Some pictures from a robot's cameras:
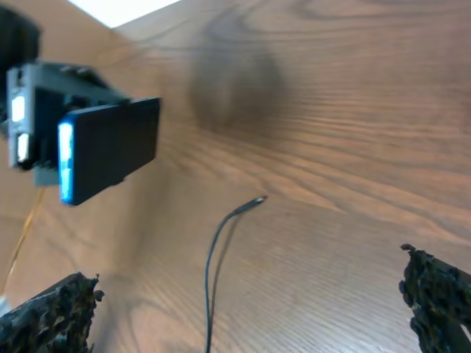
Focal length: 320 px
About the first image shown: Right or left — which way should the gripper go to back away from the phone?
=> right
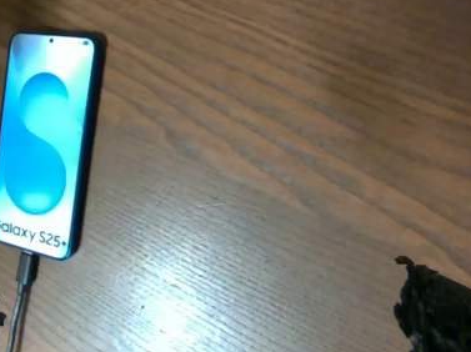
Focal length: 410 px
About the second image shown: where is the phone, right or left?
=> left
